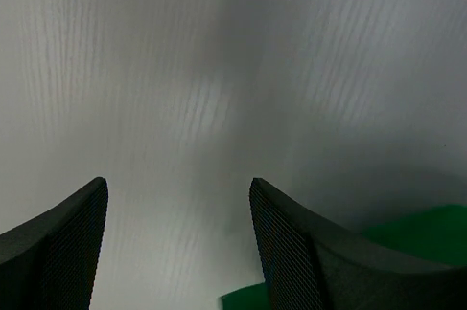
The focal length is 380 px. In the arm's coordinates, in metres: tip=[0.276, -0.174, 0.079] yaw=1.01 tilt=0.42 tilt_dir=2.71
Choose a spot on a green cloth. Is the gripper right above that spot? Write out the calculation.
Green cloth: pixel (452, 233)
Going straight down, the gripper lands at: (185, 122)
Gap right in the picture ~ 0.148 m
Gap up in the picture ~ -0.052 m
Picture right, in the arm's axes = (cos(yaw), sin(yaw)) = (cos(1.01), sin(1.01)) = (0.532, 0.847)
Picture up, in the arm's axes = (-sin(yaw), cos(yaw)) = (-0.847, 0.532)
Move = gap right * picture right + gap up * picture up = 0.148 * (0.532, 0.847) + (-0.052) * (-0.847, 0.532) = (0.123, 0.098) m
Goal = tip + move = (0.276, -0.174) + (0.123, 0.098) = (0.399, -0.076) m
Distance to move = sqrt(0.123**2 + 0.098**2) = 0.157 m
Lined up (within 0.02 m)? 0.157 >= 0.02, so no
